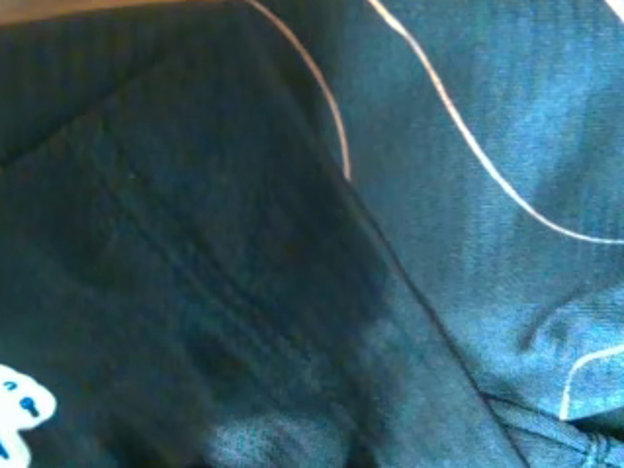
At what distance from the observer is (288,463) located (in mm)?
90

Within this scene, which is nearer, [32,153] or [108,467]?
[32,153]

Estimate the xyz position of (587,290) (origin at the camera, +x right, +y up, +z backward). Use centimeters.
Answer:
(3.8, -0.8, -8.8)

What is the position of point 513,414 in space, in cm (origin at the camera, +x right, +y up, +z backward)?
(3.1, -2.7, -9.6)

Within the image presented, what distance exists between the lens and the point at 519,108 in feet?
0.245

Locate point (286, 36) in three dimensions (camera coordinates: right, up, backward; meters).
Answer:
(-0.003, 0.020, -0.067)

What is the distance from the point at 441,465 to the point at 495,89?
5.6 centimetres

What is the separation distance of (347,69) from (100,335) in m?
0.043

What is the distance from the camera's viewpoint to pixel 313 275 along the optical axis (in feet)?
0.256

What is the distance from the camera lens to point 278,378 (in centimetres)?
8.4

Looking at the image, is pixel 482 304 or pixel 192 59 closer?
pixel 192 59

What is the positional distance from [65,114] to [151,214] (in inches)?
0.53

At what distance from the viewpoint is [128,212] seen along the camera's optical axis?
0.226ft

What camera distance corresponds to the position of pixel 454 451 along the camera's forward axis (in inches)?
3.72

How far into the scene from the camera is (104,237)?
0.070 meters

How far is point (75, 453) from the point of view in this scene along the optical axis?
0.277 feet

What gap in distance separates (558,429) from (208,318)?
6.0 cm

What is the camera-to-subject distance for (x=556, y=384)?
96mm

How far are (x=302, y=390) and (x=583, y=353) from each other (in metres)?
0.042

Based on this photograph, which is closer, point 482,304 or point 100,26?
point 100,26

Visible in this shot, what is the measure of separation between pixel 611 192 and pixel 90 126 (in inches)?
2.48
